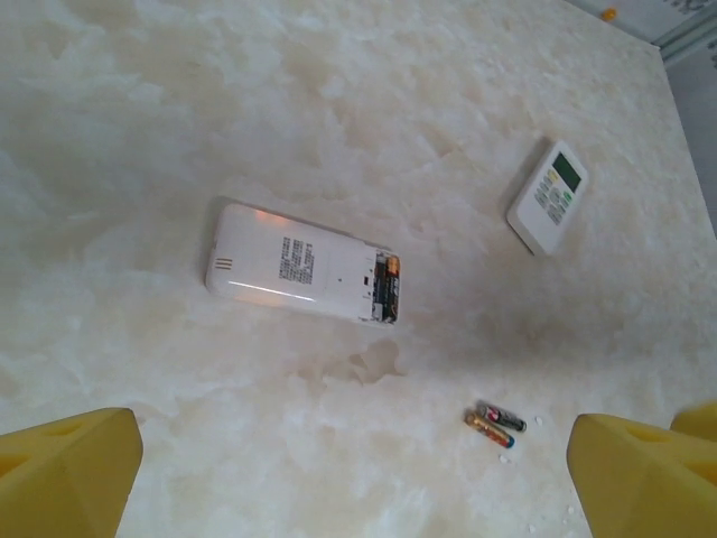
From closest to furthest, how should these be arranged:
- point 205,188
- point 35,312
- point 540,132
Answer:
point 35,312 → point 205,188 → point 540,132

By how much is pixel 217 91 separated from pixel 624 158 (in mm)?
492

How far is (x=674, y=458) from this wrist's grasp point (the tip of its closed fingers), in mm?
57

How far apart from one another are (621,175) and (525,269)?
0.239m

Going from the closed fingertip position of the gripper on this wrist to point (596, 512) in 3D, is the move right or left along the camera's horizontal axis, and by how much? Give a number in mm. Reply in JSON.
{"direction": "right", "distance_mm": 47}

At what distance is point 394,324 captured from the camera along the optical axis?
1.008 ft

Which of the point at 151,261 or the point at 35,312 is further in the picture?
the point at 151,261

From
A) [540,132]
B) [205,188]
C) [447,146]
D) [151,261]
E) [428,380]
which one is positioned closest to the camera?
[151,261]

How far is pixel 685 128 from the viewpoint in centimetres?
70.9

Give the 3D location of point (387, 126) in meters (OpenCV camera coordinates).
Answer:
(0.029, -0.117, 0.351)

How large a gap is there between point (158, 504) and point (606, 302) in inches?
16.84

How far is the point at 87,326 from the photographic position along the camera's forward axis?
216 millimetres

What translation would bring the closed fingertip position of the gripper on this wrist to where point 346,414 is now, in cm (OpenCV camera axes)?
(-0.4, 5.3, 17.9)

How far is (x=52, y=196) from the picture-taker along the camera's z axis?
0.222m

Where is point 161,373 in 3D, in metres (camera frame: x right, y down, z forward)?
(-0.098, 0.052, 0.228)

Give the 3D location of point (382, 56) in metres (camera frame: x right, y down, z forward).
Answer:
(0.026, -0.181, 0.367)

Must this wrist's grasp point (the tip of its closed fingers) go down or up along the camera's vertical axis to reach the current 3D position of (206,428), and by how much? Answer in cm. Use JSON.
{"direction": "down", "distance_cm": 4.8}

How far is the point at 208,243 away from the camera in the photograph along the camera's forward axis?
25.7 centimetres

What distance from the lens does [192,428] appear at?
22.8cm

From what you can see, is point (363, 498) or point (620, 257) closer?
point (363, 498)

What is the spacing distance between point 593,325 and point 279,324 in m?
0.316

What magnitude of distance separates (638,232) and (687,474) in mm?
529

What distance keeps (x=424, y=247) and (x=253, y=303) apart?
0.142m

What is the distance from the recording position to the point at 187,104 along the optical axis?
0.271 metres

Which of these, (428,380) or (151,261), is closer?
(151,261)

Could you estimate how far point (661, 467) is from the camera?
0.068 meters

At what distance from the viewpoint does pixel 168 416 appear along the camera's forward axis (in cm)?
22.4
